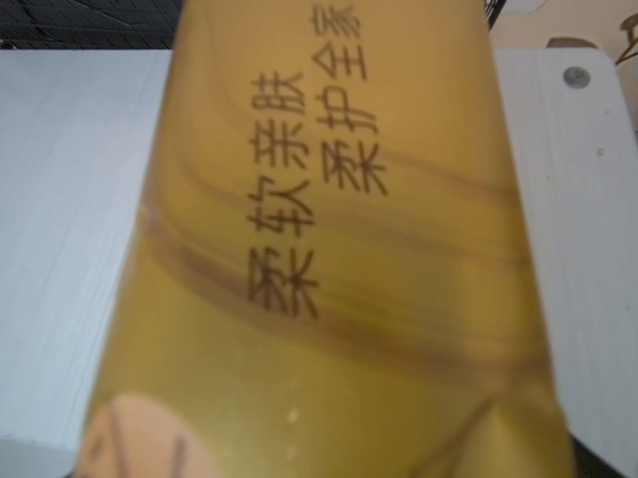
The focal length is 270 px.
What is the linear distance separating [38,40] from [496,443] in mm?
316

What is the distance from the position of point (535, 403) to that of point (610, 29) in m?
0.42

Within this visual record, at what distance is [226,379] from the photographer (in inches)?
3.92

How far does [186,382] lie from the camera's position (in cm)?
10.1

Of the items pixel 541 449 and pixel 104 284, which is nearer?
pixel 541 449

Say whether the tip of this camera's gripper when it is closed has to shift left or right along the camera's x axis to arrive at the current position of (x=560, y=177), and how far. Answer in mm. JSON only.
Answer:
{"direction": "right", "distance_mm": 112}

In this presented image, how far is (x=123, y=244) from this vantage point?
142mm

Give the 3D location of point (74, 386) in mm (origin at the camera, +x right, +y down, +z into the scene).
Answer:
(-105, 59, 125)

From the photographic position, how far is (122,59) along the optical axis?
7.00 inches

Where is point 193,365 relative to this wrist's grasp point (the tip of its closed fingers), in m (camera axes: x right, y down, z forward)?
(-0.054, -0.005, 0.008)

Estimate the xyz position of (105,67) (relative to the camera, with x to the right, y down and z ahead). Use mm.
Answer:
(-134, -101, 178)

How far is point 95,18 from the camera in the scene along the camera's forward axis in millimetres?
169

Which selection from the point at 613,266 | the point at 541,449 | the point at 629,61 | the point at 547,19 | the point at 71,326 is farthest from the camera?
the point at 629,61

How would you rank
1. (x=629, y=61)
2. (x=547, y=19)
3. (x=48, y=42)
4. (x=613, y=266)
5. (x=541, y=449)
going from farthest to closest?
(x=629, y=61) > (x=547, y=19) > (x=48, y=42) > (x=613, y=266) > (x=541, y=449)

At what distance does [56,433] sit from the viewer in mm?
121

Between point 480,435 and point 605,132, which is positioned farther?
point 605,132

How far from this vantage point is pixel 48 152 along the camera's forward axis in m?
0.16

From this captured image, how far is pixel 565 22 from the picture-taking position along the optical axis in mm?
277

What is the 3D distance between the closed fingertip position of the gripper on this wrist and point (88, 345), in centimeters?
11.6

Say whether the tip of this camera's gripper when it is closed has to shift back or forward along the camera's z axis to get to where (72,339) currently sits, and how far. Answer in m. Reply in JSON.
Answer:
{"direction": "forward", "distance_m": 0.035}

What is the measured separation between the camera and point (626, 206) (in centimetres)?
11.4

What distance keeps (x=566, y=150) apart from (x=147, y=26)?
0.812 feet

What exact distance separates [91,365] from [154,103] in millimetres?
133

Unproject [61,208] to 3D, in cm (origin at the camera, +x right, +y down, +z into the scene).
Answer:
(-13.5, -1.5, 15.2)

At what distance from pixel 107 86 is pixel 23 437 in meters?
0.17

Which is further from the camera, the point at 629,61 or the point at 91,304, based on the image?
the point at 629,61

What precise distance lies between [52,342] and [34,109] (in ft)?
0.44
